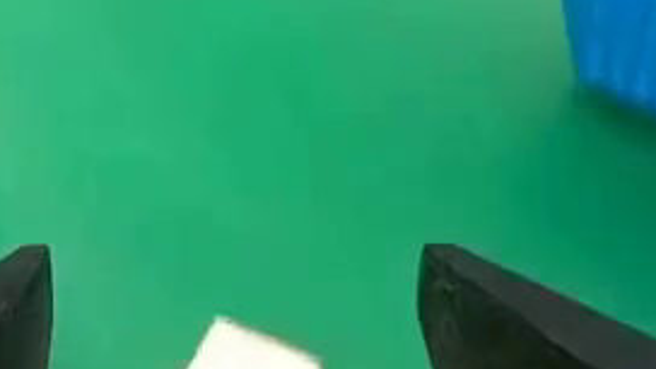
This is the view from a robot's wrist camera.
Question: Depth to the surface at (314, 367), please. Use cm.
Answer: 19.4 cm.

Question: What's the z-distance of the surface at (59, 273) from the camera in cm?
Answer: 23.3 cm.

Question: I'm wondering how far the surface at (314, 367) is from the surface at (630, 18). Use cm.
Answer: 12.3 cm.

Question: What distance separates the surface at (59, 273) from the surface at (485, 95) in cm?
Answer: 14.9 cm.

Question: Please report the distance between the lens and the surface at (630, 18). Use cm.
Answer: 22.1 cm.

Question: How much is the distance from the surface at (621, 317) to the surface at (27, 73) in cm?
Answer: 21.9 cm.

Question: Camera distance of the surface at (485, 95) in cm?
Answer: 26.7 cm.

Question: The surface at (621, 317) or the surface at (27, 73), farther from camera?
Answer: The surface at (27, 73).

